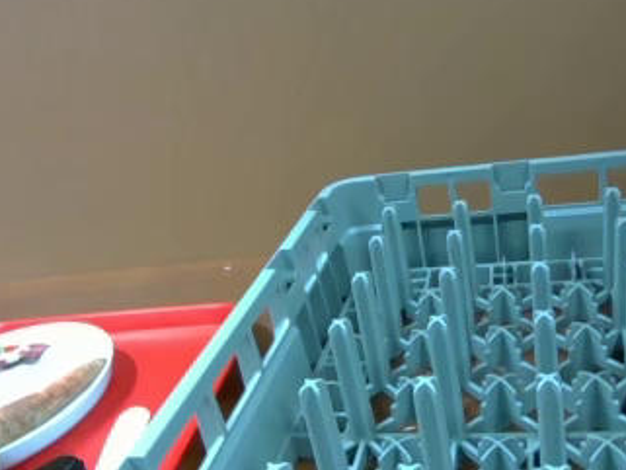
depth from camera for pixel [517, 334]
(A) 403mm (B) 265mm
A
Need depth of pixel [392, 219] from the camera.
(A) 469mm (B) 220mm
A
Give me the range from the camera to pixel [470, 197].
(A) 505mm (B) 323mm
A
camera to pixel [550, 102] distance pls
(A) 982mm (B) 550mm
B
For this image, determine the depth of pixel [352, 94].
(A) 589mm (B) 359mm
A
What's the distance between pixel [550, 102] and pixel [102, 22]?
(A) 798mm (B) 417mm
B
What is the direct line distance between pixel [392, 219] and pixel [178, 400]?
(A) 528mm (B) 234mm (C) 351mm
B
